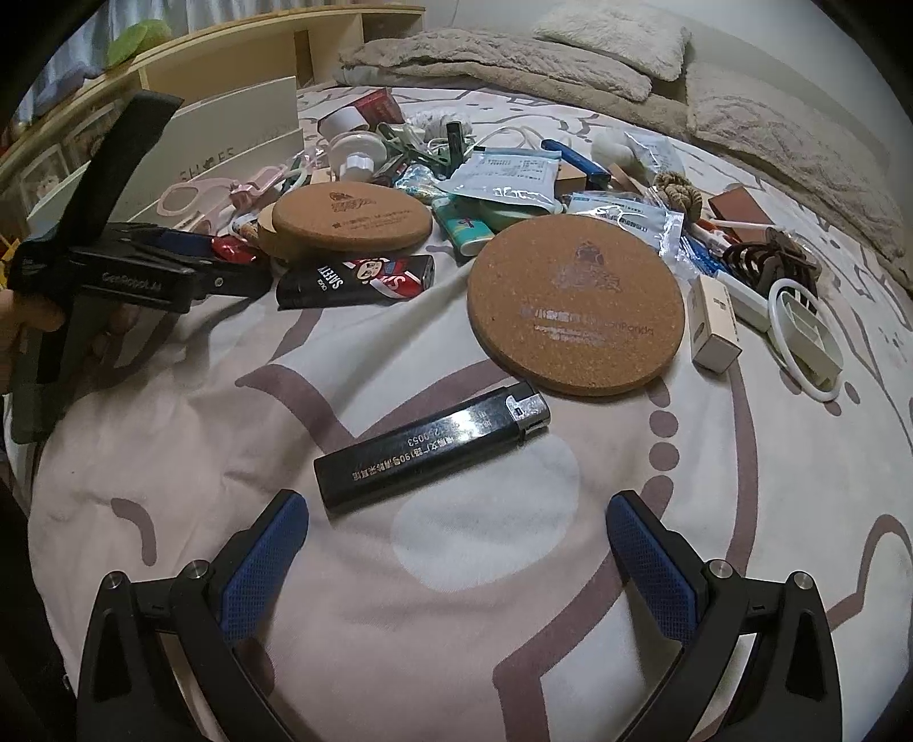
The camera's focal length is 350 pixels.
Looking at the box at column 714, row 346 and the black lighter at column 372, row 470, the camera sits closer to the black lighter.
Measured across, the black lighter at column 372, row 470 comes to 18 millimetres.
